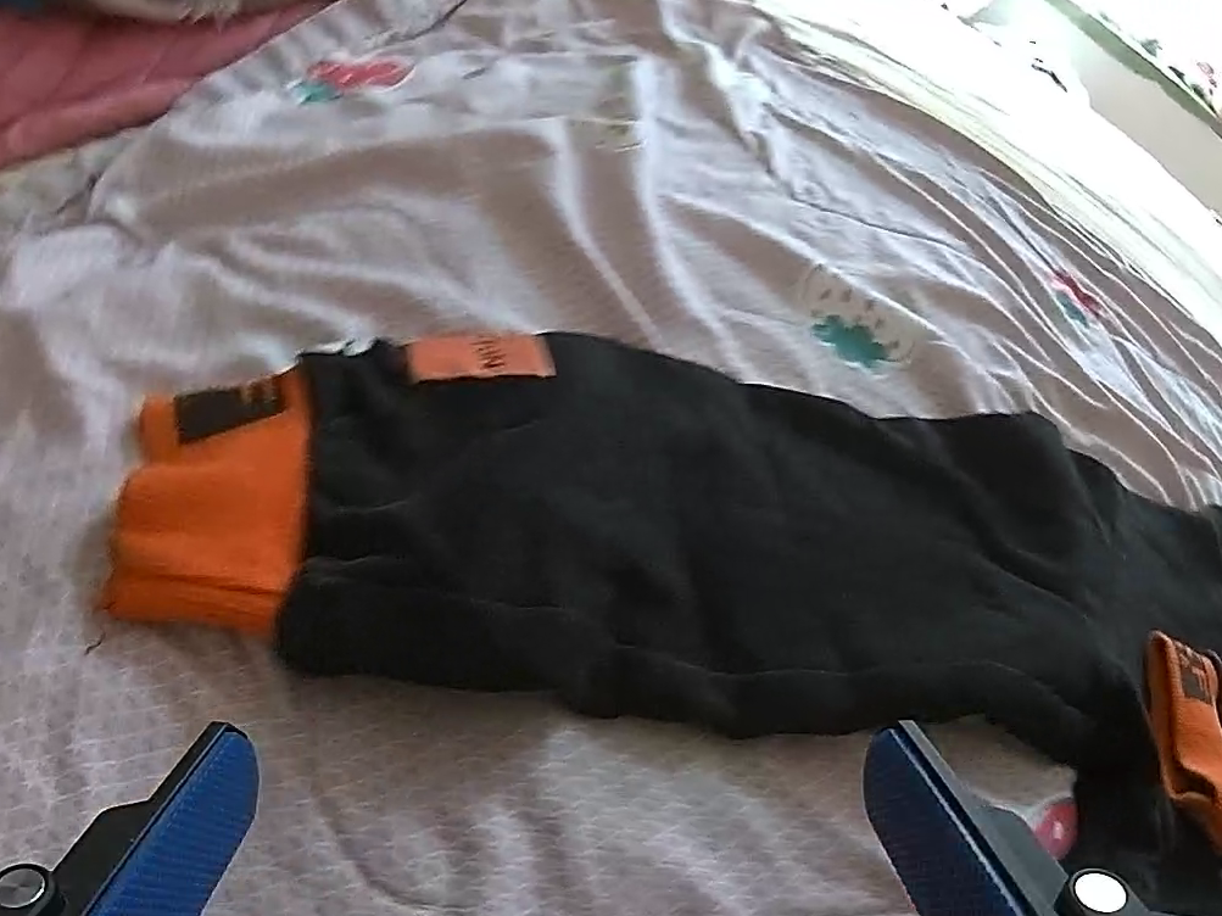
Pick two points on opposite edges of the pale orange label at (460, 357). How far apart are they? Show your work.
True span ≈ 4.3 cm
Endpoints: (408, 360), (548, 354)
Apparent span = √((548 − 408)² + (360 − 354)²) = 140 px
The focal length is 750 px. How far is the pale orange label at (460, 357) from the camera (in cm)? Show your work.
Depth = focal length × true span / apparent span = 750 × 4.3 / 140 = 23.0 cm
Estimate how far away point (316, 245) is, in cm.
24.2
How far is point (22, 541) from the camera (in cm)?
15.3
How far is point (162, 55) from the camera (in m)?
0.285
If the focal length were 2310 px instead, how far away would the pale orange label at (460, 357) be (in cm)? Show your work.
Depth = focal length × true span / apparent span = 2310 × 4.3 / 140 = 71.0 cm
